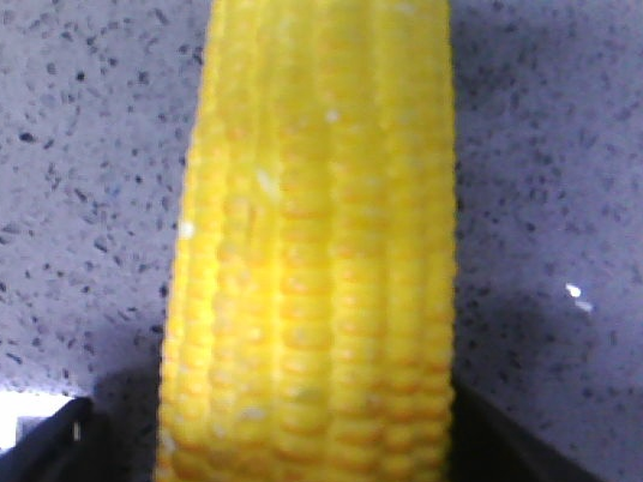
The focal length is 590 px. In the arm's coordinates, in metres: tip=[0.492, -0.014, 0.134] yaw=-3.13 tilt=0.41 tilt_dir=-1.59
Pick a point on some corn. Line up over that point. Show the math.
Corn: pixel (308, 300)
Spot straight below the gripper: (271, 435)
Gap right in the image ≈ 0.006 m
Gap up in the image ≈ 0.026 m
Image right, in the arm's axes = (cos(yaw), sin(yaw)) = (cos(-3.13), sin(-3.13)) = (-1.000, -0.012)
Image up, in the arm's axes = (-sin(yaw), cos(yaw)) = (0.012, -1.000)
Move = gap right * image right + gap up * image up = 0.006 * (-1.000, -0.012) + 0.026 * (0.012, -1.000) = (-0.006, -0.026) m
New position = tip + move = (0.492, -0.014) + (-0.006, -0.026) = (0.486, -0.040) m
Distance to move = sqrt((-0.006)^2 + (-0.026)^2) = 0.027 m
Lined up before the move (within 0.02 m)? 0.027 >= 0.02, so no
